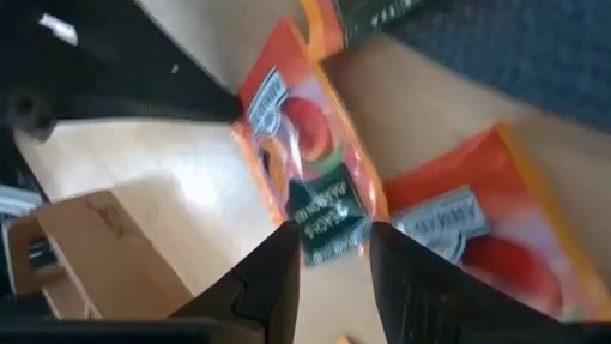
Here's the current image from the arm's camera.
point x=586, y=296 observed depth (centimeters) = 8.7
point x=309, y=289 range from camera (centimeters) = 16.2
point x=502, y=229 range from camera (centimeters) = 9.7
